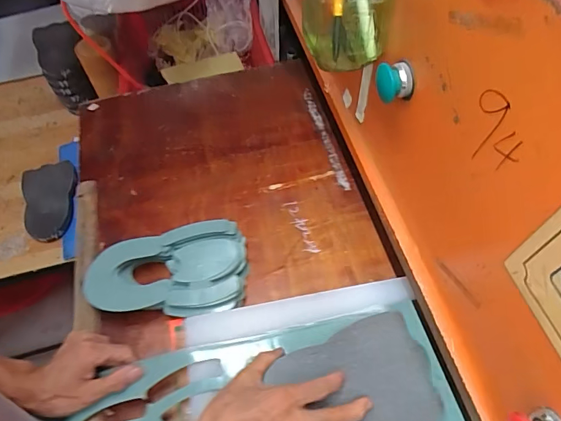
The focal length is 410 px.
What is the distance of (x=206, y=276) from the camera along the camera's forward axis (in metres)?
0.56

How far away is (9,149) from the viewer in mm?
997

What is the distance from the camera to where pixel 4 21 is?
5.921 feet

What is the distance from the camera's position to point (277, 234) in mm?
640

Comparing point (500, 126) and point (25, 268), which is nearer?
point (500, 126)

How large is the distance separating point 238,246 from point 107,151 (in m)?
0.33

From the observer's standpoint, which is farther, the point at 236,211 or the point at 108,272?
the point at 236,211

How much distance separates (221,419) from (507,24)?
15.98 inches

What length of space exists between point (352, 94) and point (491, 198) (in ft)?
0.98

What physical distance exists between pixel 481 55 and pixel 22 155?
3.392 feet

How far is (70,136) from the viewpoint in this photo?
103.3cm

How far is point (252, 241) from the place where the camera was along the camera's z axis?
0.63 meters

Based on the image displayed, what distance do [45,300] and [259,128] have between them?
0.91m

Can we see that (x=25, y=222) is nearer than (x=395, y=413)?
No

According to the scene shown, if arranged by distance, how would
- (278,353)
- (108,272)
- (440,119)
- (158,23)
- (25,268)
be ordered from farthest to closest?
1. (158,23)
2. (25,268)
3. (108,272)
4. (278,353)
5. (440,119)

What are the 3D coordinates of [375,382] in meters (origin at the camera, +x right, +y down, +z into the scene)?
(0.104, 0.189, 0.460)

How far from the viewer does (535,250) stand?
29.2 centimetres

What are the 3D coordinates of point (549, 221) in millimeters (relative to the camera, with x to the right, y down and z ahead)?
(176, 7, 273)

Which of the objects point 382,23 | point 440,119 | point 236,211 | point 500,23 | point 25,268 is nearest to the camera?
point 500,23

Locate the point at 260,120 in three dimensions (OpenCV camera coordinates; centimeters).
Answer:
(-3.8, -16.7, 76.3)

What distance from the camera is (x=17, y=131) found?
1.04m

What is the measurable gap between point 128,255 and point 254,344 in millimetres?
214

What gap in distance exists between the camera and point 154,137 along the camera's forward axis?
0.74 metres
